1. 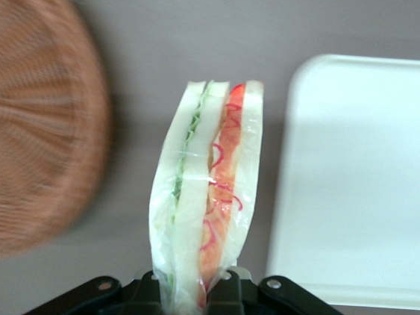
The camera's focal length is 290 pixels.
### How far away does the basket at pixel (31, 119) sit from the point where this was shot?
about 27.9 cm

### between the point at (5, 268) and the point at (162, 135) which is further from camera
the point at (5, 268)

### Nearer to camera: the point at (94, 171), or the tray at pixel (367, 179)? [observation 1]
the point at (94, 171)

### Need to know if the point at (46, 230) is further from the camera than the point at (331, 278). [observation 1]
no

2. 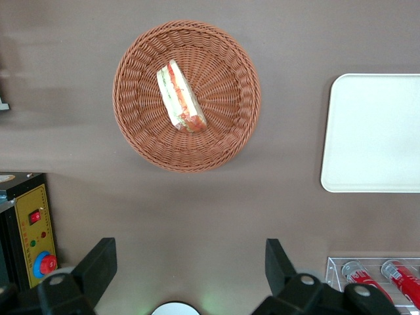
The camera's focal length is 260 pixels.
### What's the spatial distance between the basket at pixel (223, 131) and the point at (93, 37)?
about 33.4 cm

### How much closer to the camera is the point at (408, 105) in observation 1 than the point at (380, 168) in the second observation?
31.8 cm

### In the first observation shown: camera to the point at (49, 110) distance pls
about 27.5 cm

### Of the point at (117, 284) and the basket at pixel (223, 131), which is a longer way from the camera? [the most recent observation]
the point at (117, 284)

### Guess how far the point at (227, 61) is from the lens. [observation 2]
about 51.4 cm

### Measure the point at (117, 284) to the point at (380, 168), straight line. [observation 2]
about 72.1 cm

